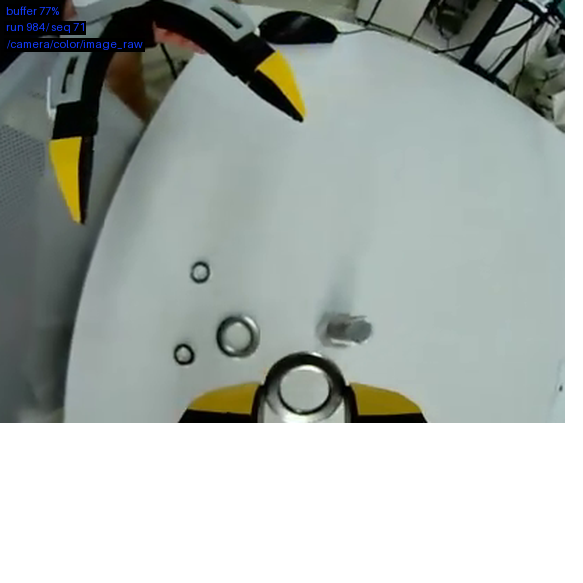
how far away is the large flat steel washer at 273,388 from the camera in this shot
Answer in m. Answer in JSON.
{"result_m": 0.112}
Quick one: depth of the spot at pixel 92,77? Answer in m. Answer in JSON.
{"result_m": 0.137}
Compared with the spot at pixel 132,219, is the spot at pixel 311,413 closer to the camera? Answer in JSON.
{"result": true}
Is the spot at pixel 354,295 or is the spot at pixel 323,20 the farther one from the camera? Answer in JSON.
{"result": "spot at pixel 323,20"}
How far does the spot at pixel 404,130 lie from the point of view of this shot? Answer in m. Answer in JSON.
{"result_m": 0.311}
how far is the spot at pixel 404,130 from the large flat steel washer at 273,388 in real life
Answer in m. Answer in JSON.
{"result_m": 0.300}
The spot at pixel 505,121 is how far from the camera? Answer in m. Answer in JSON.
{"result_m": 0.351}
